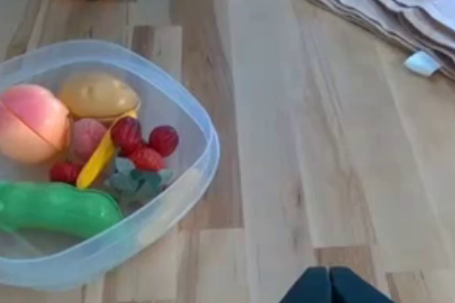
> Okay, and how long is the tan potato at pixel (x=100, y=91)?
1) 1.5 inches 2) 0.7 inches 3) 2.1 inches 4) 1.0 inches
3)
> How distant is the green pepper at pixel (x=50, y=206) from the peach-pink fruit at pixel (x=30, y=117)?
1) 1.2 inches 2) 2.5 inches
2)
